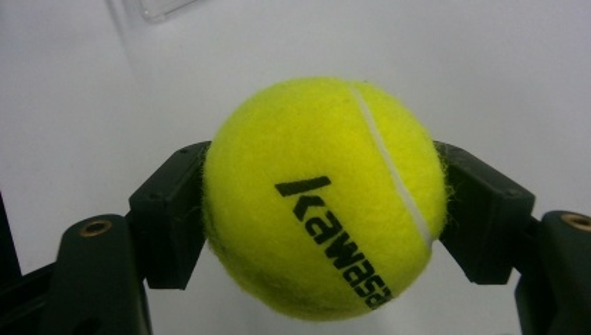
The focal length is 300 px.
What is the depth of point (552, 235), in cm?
6.3
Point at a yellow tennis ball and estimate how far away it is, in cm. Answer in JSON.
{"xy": [325, 197], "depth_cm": 6.4}
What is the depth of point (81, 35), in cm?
23.8
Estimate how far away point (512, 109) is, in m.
0.20
